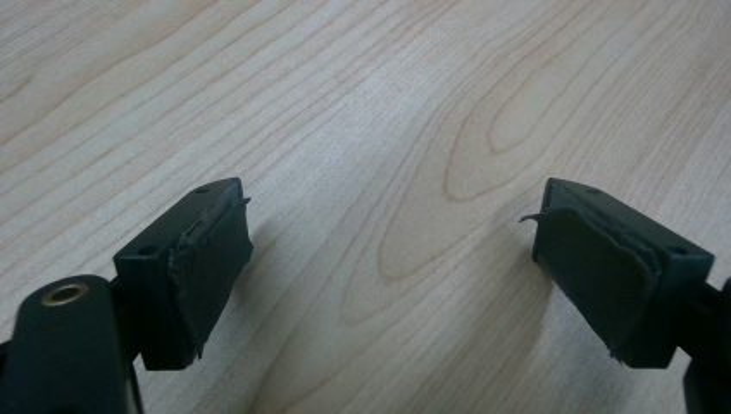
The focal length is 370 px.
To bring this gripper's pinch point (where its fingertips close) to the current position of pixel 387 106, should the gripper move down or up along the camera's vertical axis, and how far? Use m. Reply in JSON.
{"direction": "up", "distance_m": 0.039}

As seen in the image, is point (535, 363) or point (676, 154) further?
point (676, 154)

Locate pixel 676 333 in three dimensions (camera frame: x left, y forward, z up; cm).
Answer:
(-5.5, 6.5, -2.2)

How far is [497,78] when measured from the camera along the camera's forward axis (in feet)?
0.413

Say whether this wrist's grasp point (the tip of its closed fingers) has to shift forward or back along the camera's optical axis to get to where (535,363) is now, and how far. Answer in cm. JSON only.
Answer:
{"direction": "back", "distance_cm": 1.8}

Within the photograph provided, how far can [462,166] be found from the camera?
0.113m

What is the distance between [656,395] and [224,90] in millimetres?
143

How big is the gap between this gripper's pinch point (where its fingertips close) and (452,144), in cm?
3.1

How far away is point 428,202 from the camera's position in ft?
0.358

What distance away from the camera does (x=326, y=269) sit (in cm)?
10.2

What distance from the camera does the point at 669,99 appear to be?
12.5 centimetres

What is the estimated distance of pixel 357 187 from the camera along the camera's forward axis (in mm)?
110

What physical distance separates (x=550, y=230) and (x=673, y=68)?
9.5cm

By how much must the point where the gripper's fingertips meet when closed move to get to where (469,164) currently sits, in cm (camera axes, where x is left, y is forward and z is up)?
(-2.2, 0.1, 1.9)

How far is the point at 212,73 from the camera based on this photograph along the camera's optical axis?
125mm

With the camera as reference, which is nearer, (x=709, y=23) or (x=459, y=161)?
(x=459, y=161)

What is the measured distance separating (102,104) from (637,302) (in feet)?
0.501

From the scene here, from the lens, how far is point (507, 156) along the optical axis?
11.5cm

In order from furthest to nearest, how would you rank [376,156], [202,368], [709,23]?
[709,23]
[376,156]
[202,368]

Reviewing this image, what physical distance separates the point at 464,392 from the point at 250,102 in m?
0.105

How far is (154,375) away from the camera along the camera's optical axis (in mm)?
92

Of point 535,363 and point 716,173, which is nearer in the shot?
point 535,363

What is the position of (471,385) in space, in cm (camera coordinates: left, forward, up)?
(-2.7, 9.3, -4.5)

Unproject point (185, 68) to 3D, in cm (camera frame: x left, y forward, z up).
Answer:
(6.1, 12.6, 4.7)

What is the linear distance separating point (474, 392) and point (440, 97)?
3.44 inches

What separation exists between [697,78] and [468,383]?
0.131 metres

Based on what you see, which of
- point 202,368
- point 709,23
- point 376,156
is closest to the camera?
point 202,368
